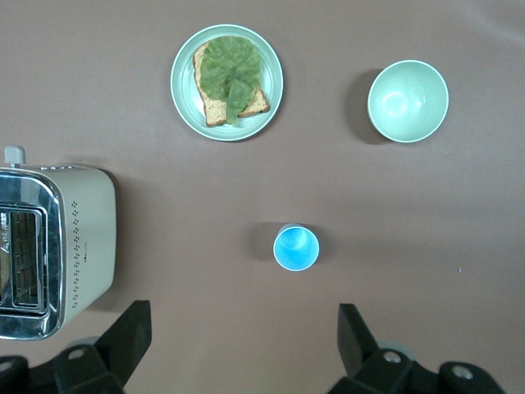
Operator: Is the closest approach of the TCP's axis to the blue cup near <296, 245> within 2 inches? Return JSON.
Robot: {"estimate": false}
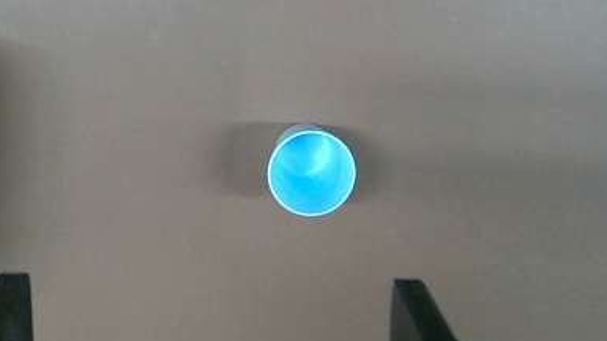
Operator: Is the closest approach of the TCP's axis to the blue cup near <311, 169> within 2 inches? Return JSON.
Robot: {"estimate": false}
